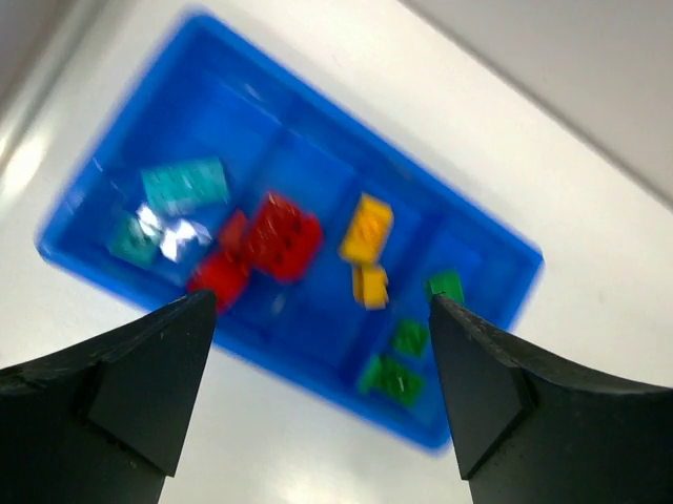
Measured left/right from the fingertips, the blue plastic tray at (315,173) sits 1.5 centimetres to the left.
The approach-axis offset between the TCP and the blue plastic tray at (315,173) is 22.1 centimetres.
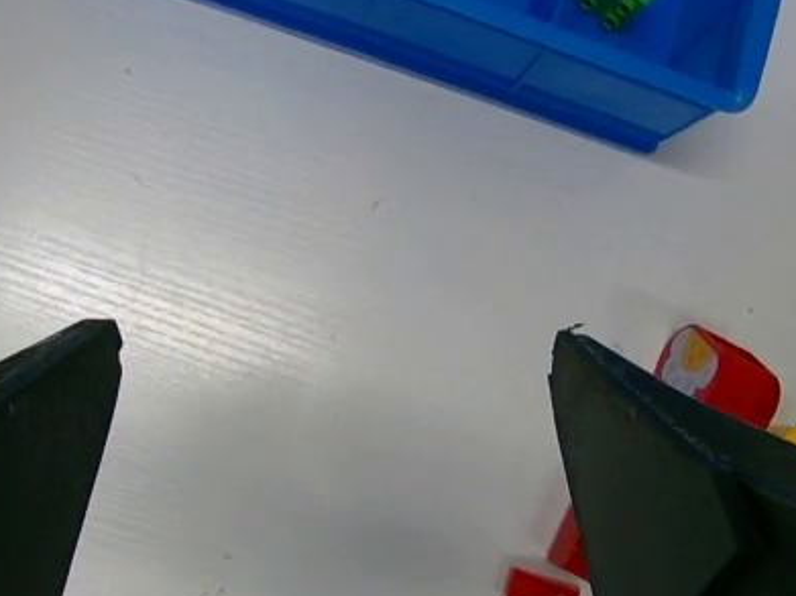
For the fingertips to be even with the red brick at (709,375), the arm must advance 10.5 centimetres.
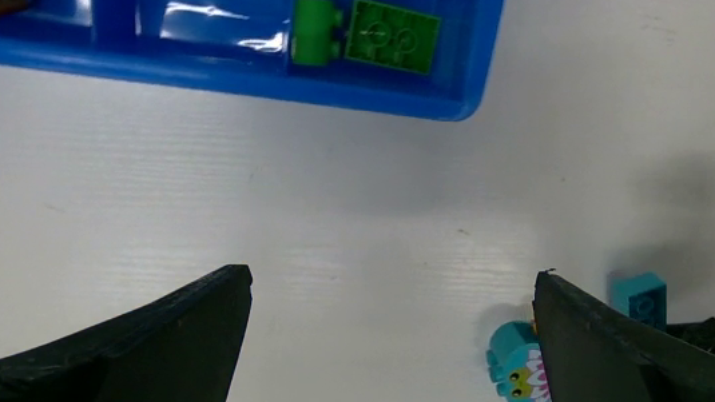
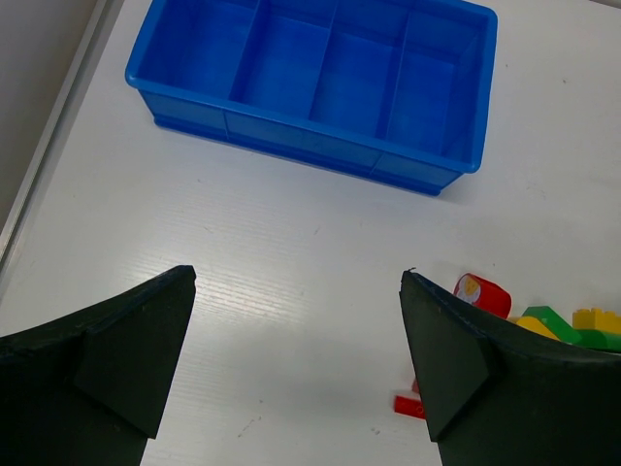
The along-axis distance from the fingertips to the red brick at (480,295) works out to 10.5 centimetres.
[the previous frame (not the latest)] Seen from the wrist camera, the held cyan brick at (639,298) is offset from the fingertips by 16.6 centimetres to the right.
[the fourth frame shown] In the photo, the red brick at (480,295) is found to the right of the gripper.
